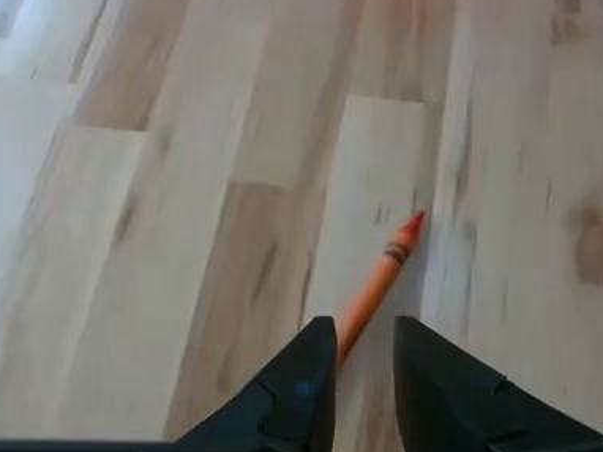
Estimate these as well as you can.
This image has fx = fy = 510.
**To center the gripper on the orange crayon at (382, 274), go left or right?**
right

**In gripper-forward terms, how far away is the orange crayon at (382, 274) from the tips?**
8.7 cm

